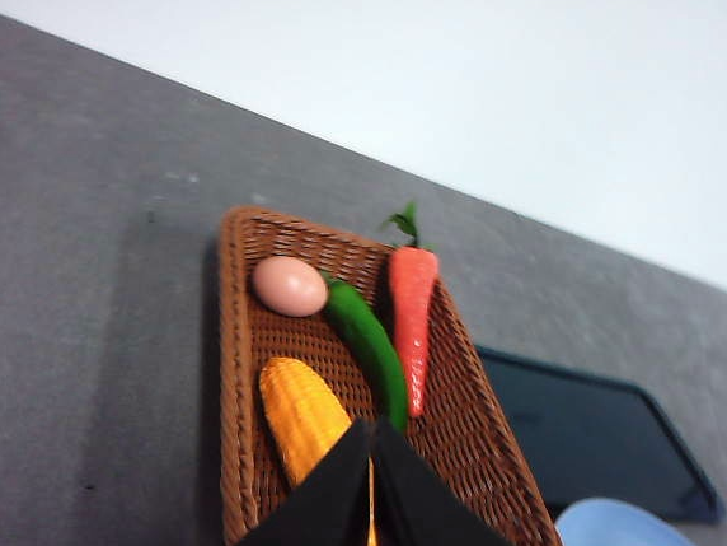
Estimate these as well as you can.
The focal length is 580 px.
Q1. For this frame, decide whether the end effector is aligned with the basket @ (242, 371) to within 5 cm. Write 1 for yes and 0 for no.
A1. 0

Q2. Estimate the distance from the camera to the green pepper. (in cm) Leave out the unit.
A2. 43.2

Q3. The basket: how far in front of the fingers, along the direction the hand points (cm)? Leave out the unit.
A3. 17.9

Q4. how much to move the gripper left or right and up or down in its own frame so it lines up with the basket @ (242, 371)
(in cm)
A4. 7.3 to the left, then 8.0 down

